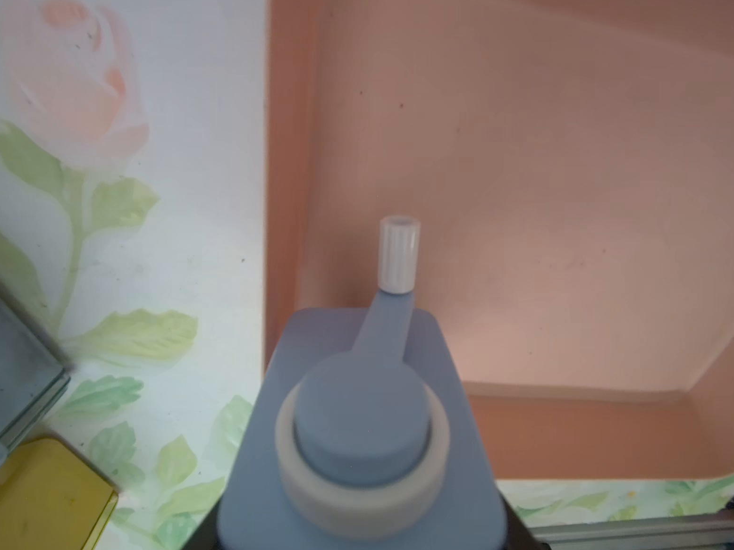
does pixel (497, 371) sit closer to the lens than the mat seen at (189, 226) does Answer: no
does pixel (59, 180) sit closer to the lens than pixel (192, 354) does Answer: yes
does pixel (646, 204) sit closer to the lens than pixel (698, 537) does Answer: yes
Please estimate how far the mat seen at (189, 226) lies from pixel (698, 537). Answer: around 51.2 cm
